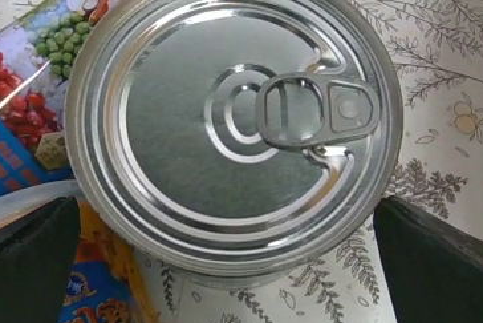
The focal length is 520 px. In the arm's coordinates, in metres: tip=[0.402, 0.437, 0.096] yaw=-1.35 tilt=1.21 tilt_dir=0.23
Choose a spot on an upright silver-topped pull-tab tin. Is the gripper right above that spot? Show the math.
Upright silver-topped pull-tab tin: pixel (234, 112)
Spot straight below the gripper: (228, 209)
Error right in the picture ≈ 0.002 m
Error up in the picture ≈ 0.021 m
Picture right, in the arm's axes = (cos(yaw), sin(yaw)) = (cos(-1.35), sin(-1.35)) = (0.219, -0.976)
Picture up, in the arm's axes = (-sin(yaw), cos(yaw)) = (0.976, 0.219)
Move = error right * picture right + error up * picture up = 0.002 * (0.219, -0.976) + 0.021 * (0.976, 0.219) = (0.021, 0.003) m
Target = tip + move = (0.402, 0.437) + (0.021, 0.003) = (0.423, 0.440) m
Distance to move = sqrt(0.021^2 + 0.003^2) = 0.021 m
Lined up (within 0.02 m)? 0.021 >= 0.02, so no
